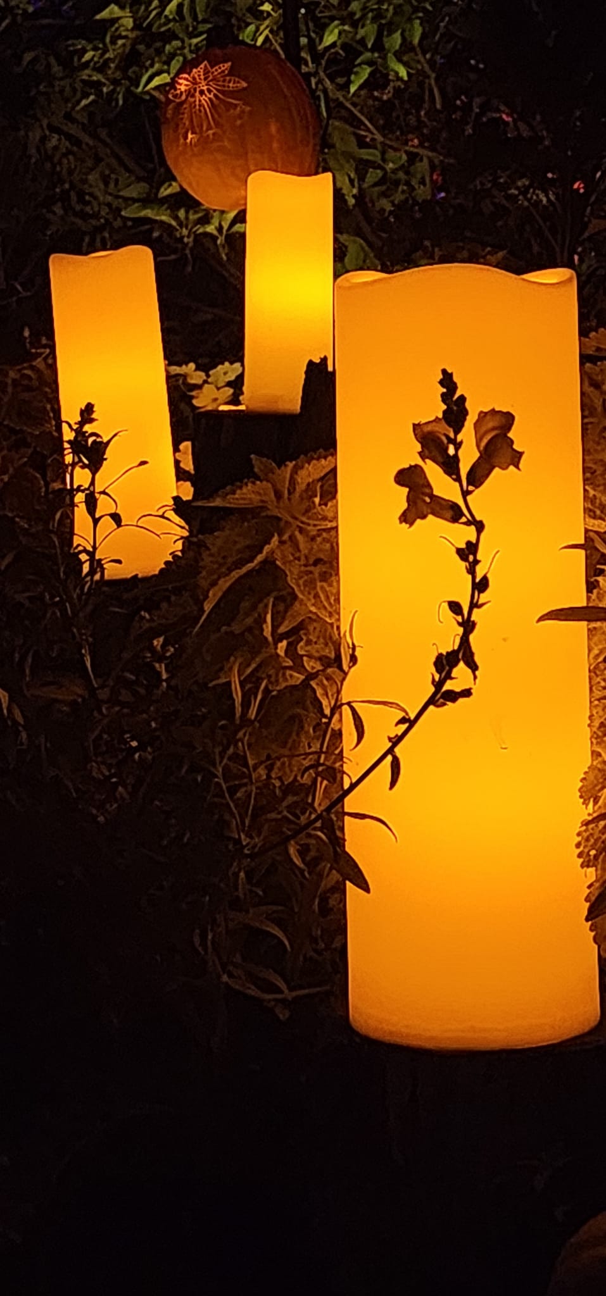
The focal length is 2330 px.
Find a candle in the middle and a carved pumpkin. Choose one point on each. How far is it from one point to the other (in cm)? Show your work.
Candle in the middle: pixel (285, 285), depth: about 280.4 cm
Carved pumpkin: pixel (236, 123), depth: about 297.4 cm
Difference across the image: about 24.2 cm
Depth difference = 297.4 - 280.4 = 17.0 cm
Distance = sqrt(difference across the image^2 + depth difference^2) = sqrt(24.2^2 + 17.0^2) = 29.6 cm
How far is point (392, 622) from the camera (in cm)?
230.2
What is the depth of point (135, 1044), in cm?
276.1
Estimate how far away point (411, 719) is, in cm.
230.0
